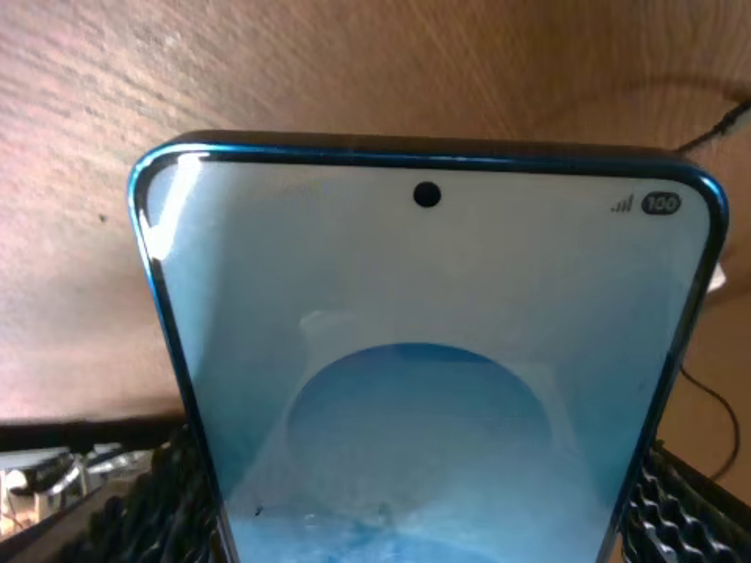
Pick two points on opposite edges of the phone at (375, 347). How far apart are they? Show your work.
True size ≈ 7.4 cm
Edges: (169, 346), (683, 350)
Size in the image = √((683 − 169)² + (350 − 346)²) = 514 px
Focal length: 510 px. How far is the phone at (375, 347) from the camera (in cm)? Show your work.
Distance = focal length × true size ÷ size in the image = 510 × 7.4 ÷ 514 = 7.3 cm
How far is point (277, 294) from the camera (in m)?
0.070
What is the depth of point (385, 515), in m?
0.090
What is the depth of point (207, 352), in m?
0.075
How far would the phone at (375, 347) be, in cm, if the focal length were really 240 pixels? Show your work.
Distance = focal length × true size ÷ size in the image = 240 × 7.4 ÷ 514 = 3.5 cm
